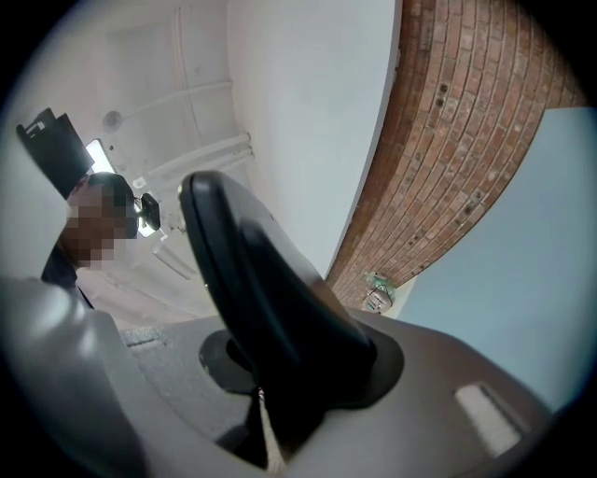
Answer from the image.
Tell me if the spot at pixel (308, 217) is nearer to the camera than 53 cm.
nope
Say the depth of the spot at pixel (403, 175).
63.5 cm
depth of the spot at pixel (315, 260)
170.3 cm
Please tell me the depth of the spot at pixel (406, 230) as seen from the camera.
78.3 cm
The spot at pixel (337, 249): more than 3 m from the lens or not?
nope
